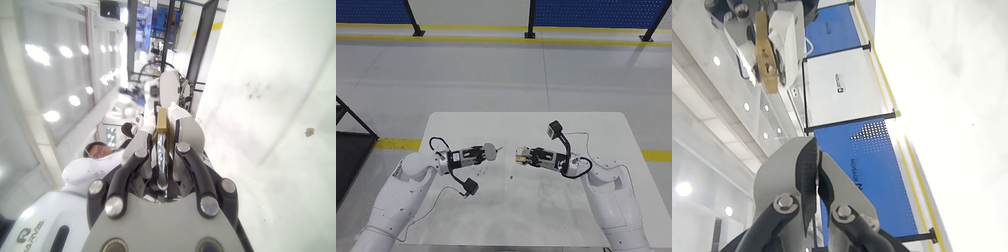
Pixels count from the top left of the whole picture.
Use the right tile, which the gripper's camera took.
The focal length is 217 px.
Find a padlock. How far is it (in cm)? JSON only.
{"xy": [765, 62], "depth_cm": 13.9}
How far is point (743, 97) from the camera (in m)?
5.074
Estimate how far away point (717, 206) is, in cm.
421.6
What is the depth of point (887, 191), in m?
2.240
